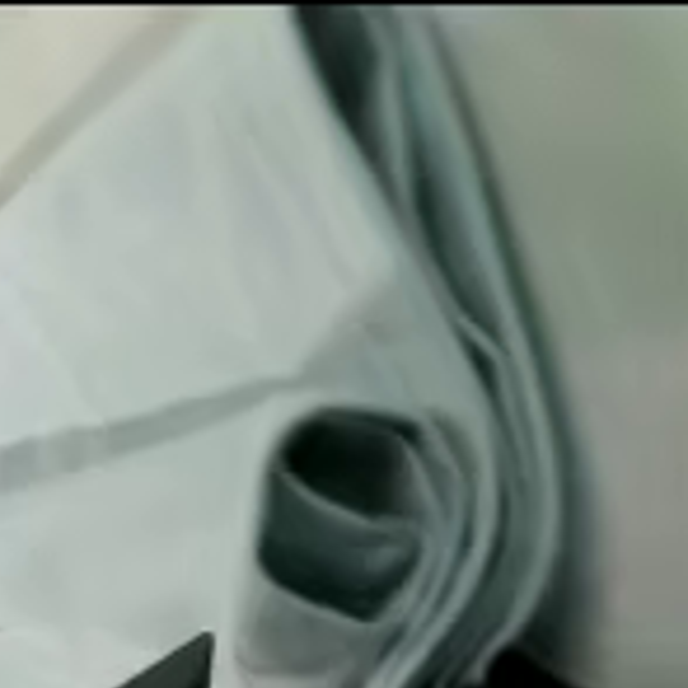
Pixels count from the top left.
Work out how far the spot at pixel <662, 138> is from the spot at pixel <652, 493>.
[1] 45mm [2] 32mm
1
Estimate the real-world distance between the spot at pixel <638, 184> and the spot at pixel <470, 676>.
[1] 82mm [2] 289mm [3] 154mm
1
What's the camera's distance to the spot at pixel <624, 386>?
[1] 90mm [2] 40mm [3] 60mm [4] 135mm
4
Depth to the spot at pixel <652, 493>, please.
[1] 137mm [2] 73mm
1
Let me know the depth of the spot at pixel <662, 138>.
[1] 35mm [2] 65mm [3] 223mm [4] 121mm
4
